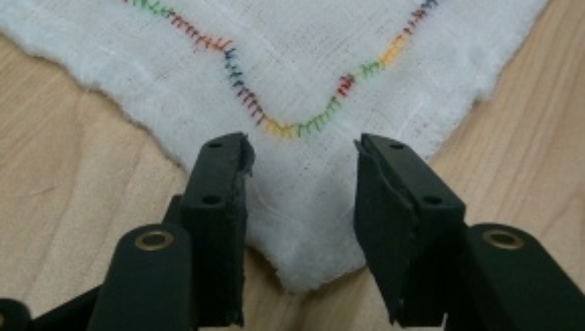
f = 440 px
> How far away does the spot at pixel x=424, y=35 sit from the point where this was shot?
Around 0.136 m.
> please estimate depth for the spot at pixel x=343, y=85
Close to 0.116 m.
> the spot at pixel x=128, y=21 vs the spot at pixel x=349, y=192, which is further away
The spot at pixel x=128, y=21 is deeper.
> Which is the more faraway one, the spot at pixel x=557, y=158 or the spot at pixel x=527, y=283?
the spot at pixel x=557, y=158
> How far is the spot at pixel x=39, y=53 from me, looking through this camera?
0.127 m or so.
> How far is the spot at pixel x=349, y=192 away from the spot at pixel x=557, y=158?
Looks like 0.063 m.
